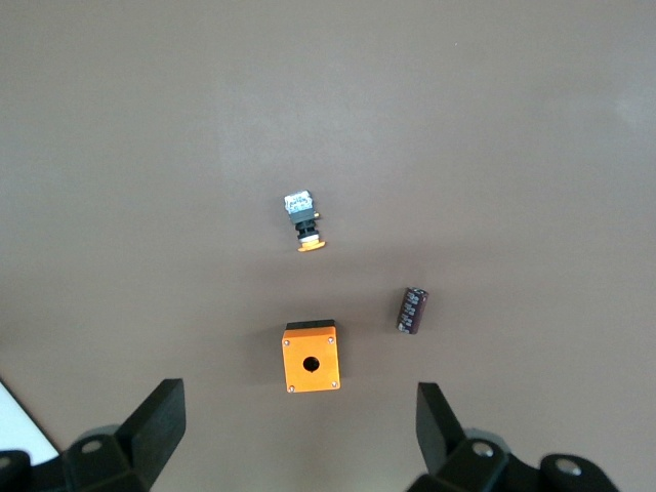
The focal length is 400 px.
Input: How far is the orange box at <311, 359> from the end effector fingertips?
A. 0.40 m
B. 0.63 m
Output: A.
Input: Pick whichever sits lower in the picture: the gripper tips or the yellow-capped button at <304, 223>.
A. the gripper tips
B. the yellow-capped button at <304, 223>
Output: A.
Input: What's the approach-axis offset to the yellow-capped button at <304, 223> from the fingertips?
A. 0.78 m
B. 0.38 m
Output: B.
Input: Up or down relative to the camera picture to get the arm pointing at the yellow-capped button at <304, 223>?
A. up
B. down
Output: A.
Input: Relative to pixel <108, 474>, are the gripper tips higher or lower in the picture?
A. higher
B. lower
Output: A.
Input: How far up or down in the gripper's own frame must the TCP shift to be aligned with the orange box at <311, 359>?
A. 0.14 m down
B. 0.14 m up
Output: A.
